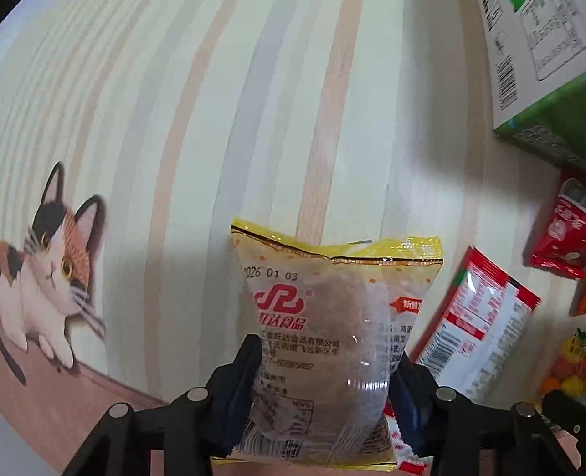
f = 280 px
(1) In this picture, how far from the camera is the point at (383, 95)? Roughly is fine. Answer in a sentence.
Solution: Relative to the camera, the point at (383, 95) sits at a depth of 14 cm.
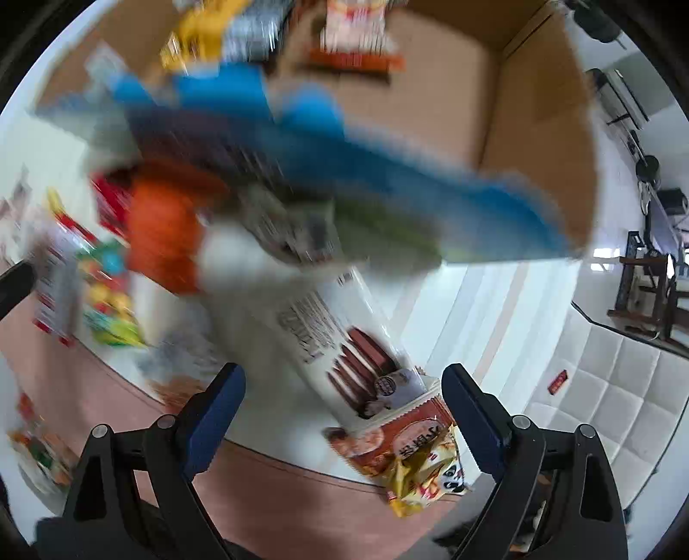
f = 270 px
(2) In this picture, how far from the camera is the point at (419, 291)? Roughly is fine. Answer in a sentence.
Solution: Relative to the camera, the point at (419, 291) sits at a depth of 18 cm.
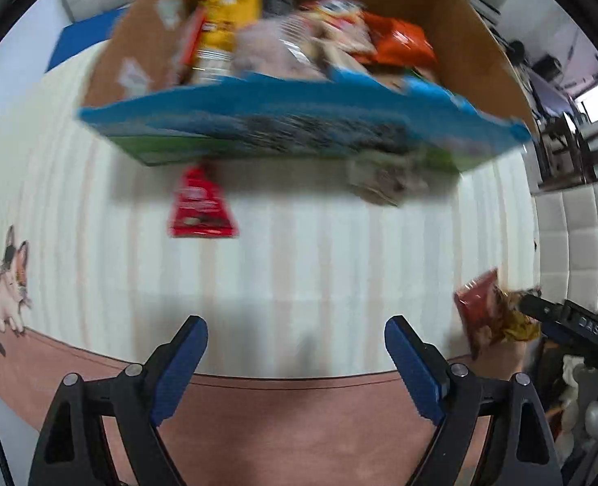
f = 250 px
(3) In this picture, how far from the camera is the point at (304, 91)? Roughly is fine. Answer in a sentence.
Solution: Relative to the camera, the point at (304, 91) sits at a depth of 11 cm.
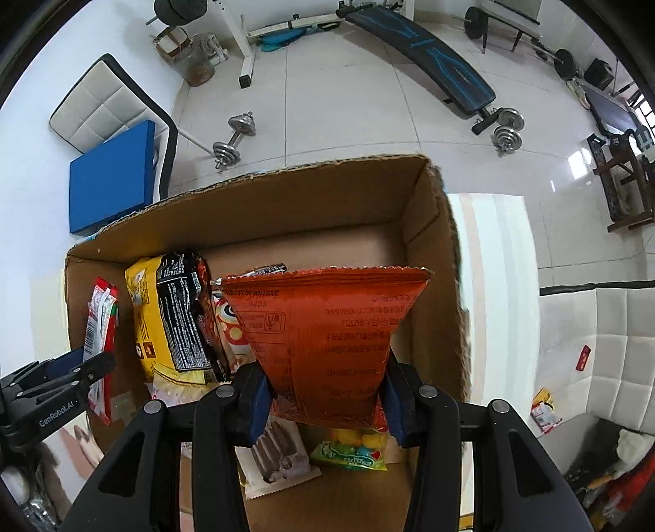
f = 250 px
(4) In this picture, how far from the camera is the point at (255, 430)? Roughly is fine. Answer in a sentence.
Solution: Relative to the camera, the point at (255, 430) sits at a depth of 7 cm.
